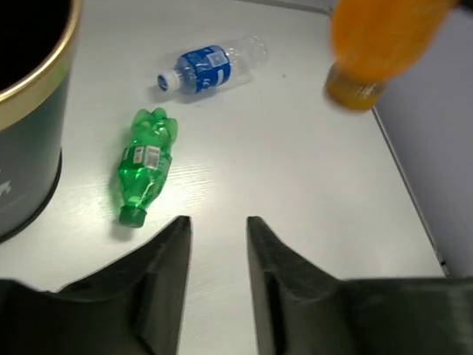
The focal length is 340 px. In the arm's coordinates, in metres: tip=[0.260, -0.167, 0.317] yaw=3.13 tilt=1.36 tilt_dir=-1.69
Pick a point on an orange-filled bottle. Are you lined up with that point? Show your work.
Orange-filled bottle: pixel (377, 31)
Where the gripper would land if it went straight down: (102, 298)
Gap right in the image: about 0.077 m
Gap up in the image: about 0.111 m
Image right, in the arm's axes = (cos(yaw), sin(yaw)) = (cos(3.13), sin(3.13)) = (-1.000, 0.012)
Image up, in the arm's axes = (-sin(yaw), cos(yaw)) = (-0.012, -1.000)
Move = gap right * image right + gap up * image up = 0.077 * (-1.000, 0.012) + 0.111 * (-0.012, -1.000) = (-0.078, -0.110) m
New position = tip + move = (0.260, -0.167) + (-0.078, -0.110) = (0.182, -0.277) m
Distance to move = sqrt((-0.078)^2 + (-0.110)^2) = 0.135 m
Lined up (within 0.02 m)? 0.135 >= 0.02, so no
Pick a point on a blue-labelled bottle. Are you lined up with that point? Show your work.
Blue-labelled bottle: pixel (212, 67)
Where the gripper would land if it went straight down: (102, 298)
Gap right in the image: about 0.100 m
Gap up in the image: about 0.338 m
Image right, in the arm's axes = (cos(yaw), sin(yaw)) = (cos(3.13), sin(3.13)) = (-1.000, 0.012)
Image up, in the arm's axes = (-sin(yaw), cos(yaw)) = (-0.012, -1.000)
Move = gap right * image right + gap up * image up = 0.100 * (-1.000, 0.012) + 0.338 * (-0.012, -1.000) = (-0.104, -0.337) m
New position = tip + move = (0.260, -0.167) + (-0.104, -0.337) = (0.156, -0.504) m
Distance to move = sqrt((-0.104)^2 + (-0.337)^2) = 0.353 m
Lined up (within 0.02 m)? 0.353 >= 0.02, so no
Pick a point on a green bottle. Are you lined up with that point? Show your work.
Green bottle: pixel (145, 166)
Where the gripper would land if it went straight down: (102, 298)
Gap right in the image: about 0.019 m
Gap up in the image: about 0.147 m
Image right, in the arm's axes = (cos(yaw), sin(yaw)) = (cos(3.13), sin(3.13)) = (-1.000, 0.012)
Image up, in the arm's axes = (-sin(yaw), cos(yaw)) = (-0.012, -1.000)
Move = gap right * image right + gap up * image up = 0.019 * (-1.000, 0.012) + 0.147 * (-0.012, -1.000) = (-0.021, -0.147) m
New position = tip + move = (0.260, -0.167) + (-0.021, -0.147) = (0.239, -0.314) m
Distance to move = sqrt((-0.021)^2 + (-0.147)^2) = 0.148 m
Lined up (within 0.02 m)? 0.148 >= 0.02, so no
